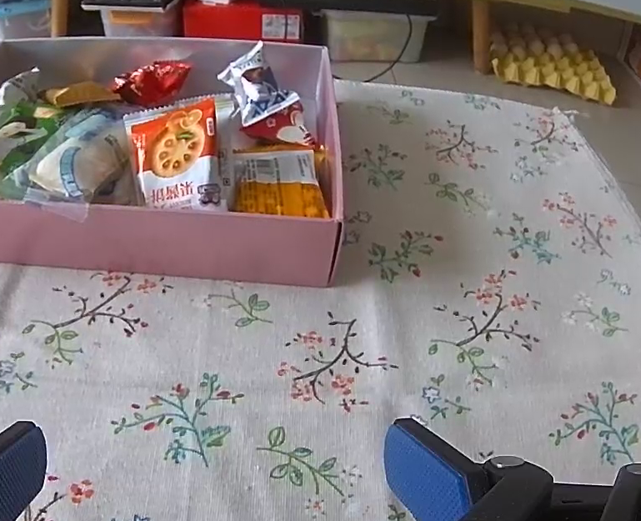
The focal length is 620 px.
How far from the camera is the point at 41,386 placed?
0.866 feet

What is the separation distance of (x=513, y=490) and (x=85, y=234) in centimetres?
26.6

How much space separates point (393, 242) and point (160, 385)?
0.160 meters

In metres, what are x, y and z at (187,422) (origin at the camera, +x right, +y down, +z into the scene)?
(-0.057, 0.071, 0.262)

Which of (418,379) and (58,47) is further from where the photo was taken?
(58,47)

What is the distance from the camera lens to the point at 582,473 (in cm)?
26.1

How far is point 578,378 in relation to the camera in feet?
0.986

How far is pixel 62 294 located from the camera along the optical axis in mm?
306

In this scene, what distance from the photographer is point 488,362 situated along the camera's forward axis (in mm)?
303

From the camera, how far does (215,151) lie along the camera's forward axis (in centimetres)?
31.4

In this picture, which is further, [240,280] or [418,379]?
[240,280]

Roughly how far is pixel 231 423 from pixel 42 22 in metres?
1.180

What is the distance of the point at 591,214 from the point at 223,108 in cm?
25.6

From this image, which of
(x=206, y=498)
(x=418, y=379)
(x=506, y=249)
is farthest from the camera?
(x=506, y=249)

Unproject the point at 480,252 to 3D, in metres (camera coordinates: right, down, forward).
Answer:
(0.096, -0.005, 0.363)

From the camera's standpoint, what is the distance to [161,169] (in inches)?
12.40

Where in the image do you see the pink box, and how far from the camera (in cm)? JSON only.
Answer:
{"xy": [116, 238], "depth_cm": 30.4}

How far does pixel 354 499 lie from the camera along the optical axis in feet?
0.800
